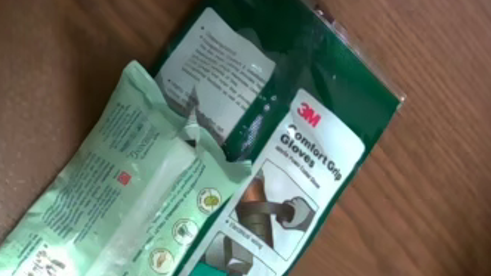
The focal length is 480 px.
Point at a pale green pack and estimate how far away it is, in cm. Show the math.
Location: (80, 269)
Edges: (56, 177), (175, 269)
Size in the image = √((175 − 56)² + (269 − 177)²) = 150 px
Physical size ≈ 7.1 cm
Depth = focal length × physical size / size in the image = 480 × 7.1 / 150 = 22.7 cm
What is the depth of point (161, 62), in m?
0.250
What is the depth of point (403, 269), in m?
0.323
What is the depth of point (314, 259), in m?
0.298
